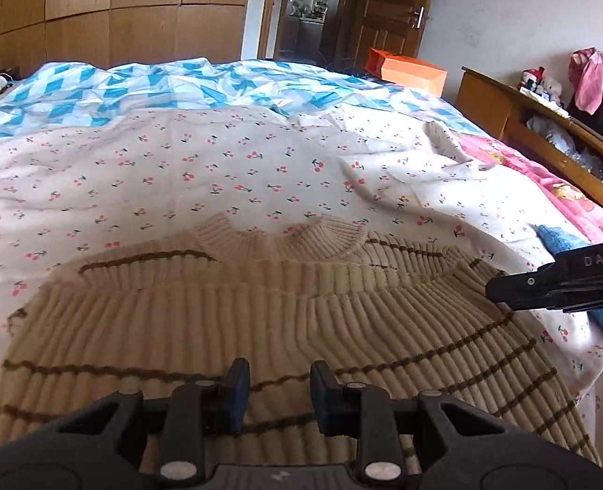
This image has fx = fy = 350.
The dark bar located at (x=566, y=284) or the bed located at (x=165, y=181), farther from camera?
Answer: bed
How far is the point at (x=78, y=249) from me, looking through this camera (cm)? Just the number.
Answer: 25.1
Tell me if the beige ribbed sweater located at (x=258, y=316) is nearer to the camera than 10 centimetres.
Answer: no
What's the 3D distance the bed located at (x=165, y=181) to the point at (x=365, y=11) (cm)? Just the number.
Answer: 300.6
